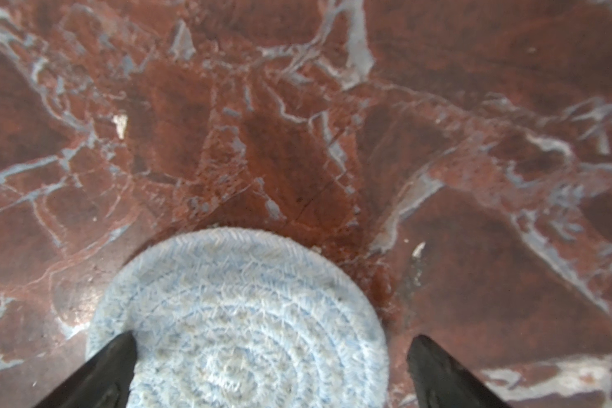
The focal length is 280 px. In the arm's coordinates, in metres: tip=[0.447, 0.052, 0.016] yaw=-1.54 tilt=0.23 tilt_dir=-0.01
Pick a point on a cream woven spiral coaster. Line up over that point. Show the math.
Cream woven spiral coaster: at (255, 326)
Where the gripper would land: (270, 345)
Error right in the picture: about -0.006 m
Error up in the picture: about 0.007 m
Picture right, in the arm's axes = (cos(yaw), sin(yaw)) = (cos(-1.54), sin(-1.54)) = (0.031, -1.000)
Picture up, in the arm's axes = (-sin(yaw), cos(yaw)) = (1.000, 0.031)
Move = error right * picture right + error up * picture up = -0.006 * (0.031, -1.000) + 0.007 * (1.000, 0.031) = (0.007, 0.006) m
Goal = tip + move = (0.447, 0.052) + (0.007, 0.006) = (0.454, 0.058) m
Distance to move = sqrt(0.007^2 + 0.006^2) = 0.009 m
Lined up before moving (within 0.02 m)? 0.009 < 0.02, so yes
